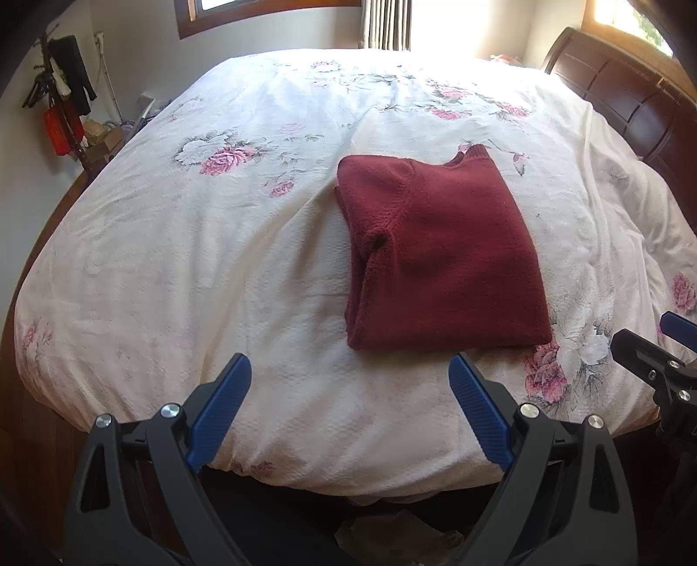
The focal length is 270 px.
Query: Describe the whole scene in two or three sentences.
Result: A folded dark red knit garment lies on a large bed covered with a pale, floral-patterned bedspread. Black gripper fingers with blue pads reach in from the bottom of the view, and another is partly visible at the right edge. Behind the bed are pale walls, windows and a stand with items hanging from it in the corner.
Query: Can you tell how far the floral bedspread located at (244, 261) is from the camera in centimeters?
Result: 30.5 cm
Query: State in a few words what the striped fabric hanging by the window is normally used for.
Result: Covering the window to block light
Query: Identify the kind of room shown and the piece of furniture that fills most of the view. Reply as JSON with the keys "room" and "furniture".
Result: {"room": "bedroom", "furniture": "bed"}
